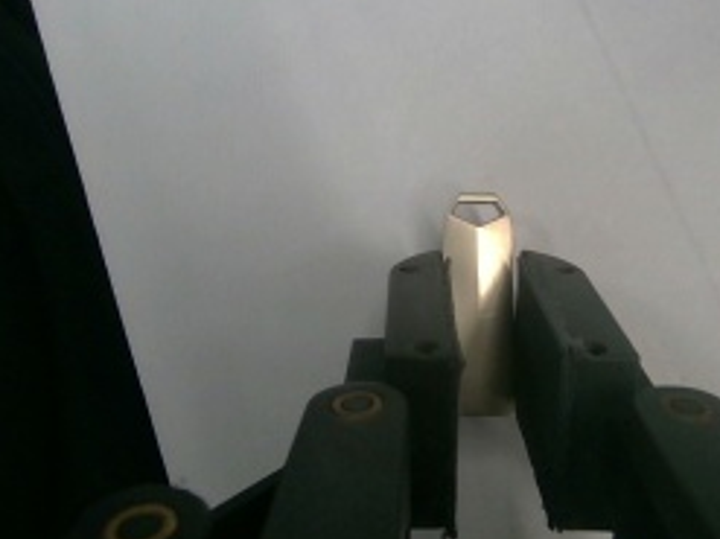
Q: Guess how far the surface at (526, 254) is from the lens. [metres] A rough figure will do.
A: 0.10 metres
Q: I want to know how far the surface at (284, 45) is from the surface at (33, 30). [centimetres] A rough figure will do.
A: 14 centimetres
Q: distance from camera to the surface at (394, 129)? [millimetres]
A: 127 millimetres
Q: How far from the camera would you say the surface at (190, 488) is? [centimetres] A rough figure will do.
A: 12 centimetres
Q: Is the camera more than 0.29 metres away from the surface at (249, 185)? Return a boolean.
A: false
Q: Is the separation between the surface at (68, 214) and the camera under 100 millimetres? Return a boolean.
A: false
